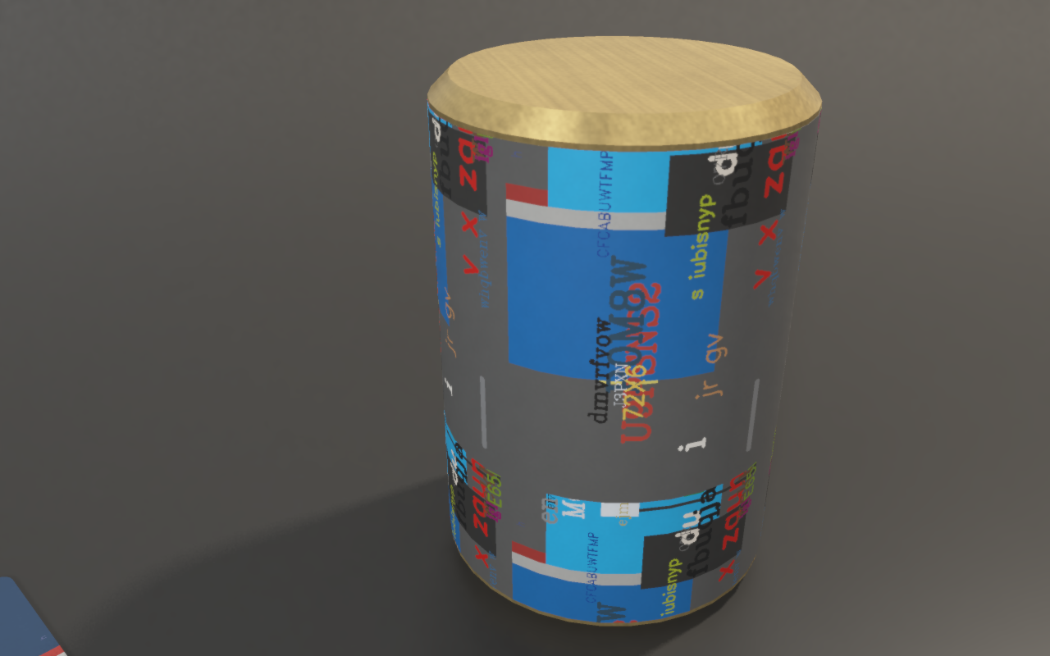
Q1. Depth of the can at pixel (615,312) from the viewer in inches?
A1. 6

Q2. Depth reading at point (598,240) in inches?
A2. 6

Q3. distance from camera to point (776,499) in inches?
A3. 9

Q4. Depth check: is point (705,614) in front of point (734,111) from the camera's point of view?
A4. nope

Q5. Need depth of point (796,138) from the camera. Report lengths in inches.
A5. 6

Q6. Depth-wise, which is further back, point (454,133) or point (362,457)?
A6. point (362,457)

